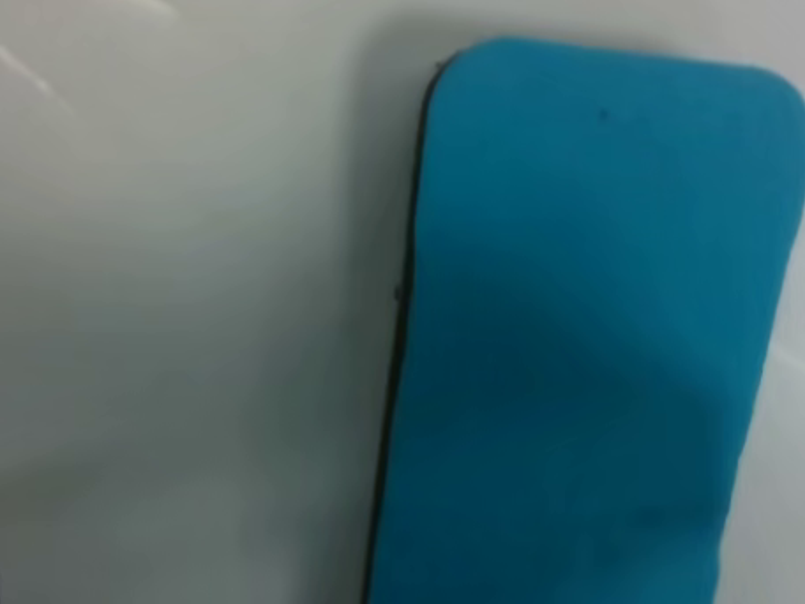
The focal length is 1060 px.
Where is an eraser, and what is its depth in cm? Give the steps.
Location: (590, 412)
Endpoints: (389, 403), (741, 447)
Size in the image = √((741 − 389)² + (447 − 403)²) = 355 px
Actual size ≈ 4.7 cm
Distance from the camera = focal length × actual size ÷ size in the image = 1060 × 4.7 ÷ 355 = 14.0 cm
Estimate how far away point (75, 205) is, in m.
0.144
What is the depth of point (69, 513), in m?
0.155
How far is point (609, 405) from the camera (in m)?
0.139
